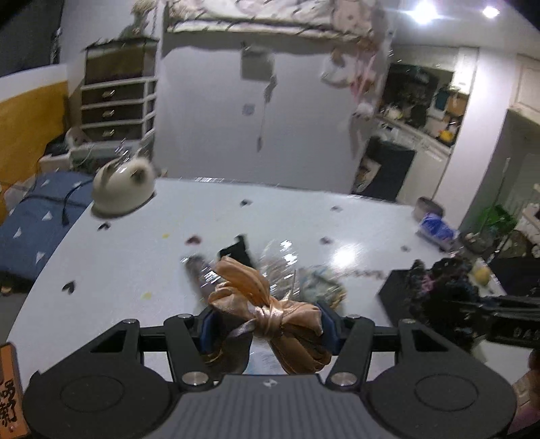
Q: Camera-to-orange satin bow @ column 270, row 304 range? In centimeters, please.
A: 12.9
Q: The point @ column 122, row 189 is how far from the camera? In centimeters, please.
A: 48.3
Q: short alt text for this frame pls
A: Gripper with orange-brown bow over white table
Q: Need depth of the white table @ column 135, row 257 from the camera. In centimeters, please.
A: 42.3
Q: Please report how much more distance separates the camera from the surface at column 171, row 326 than from the surface at column 343, row 360. In centimeters, please.
A: 2.3
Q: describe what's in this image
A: A fisheye-like view over a white table in a cluttered room, with a shiny orange-brown bow-shaped cloth at the black gripper and clear plastic and dark items on the table behind it.
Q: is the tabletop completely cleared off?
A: No, there are several items on it.
